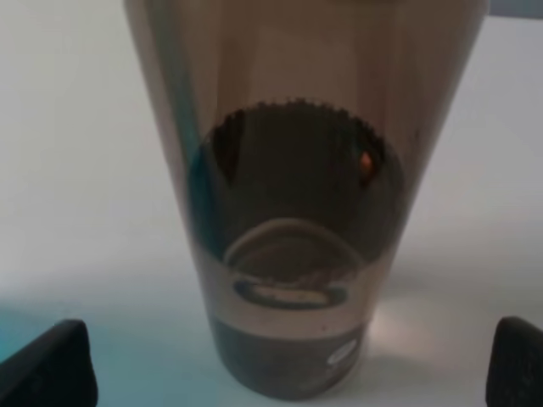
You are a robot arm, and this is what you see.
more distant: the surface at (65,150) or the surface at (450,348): the surface at (65,150)
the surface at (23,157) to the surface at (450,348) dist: 23.1 centimetres
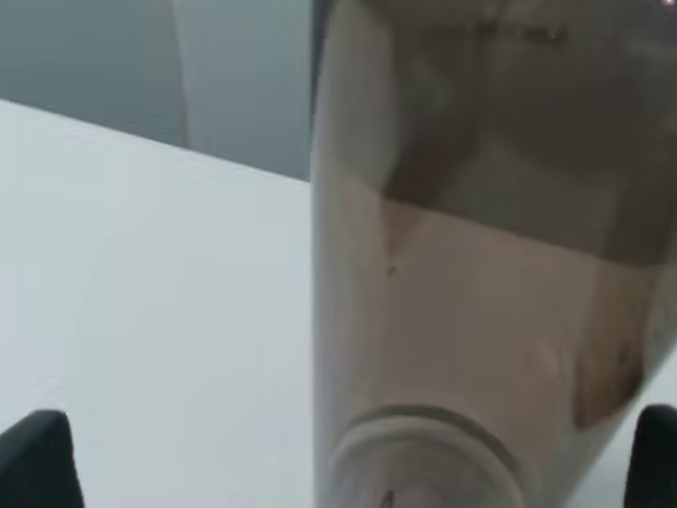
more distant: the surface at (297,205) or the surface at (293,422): the surface at (297,205)
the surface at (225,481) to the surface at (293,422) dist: 2.9 centimetres
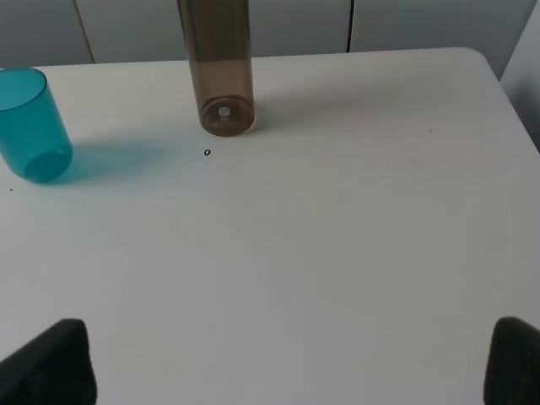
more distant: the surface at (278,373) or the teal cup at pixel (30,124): the teal cup at pixel (30,124)
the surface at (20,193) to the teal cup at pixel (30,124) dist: 7.7 centimetres
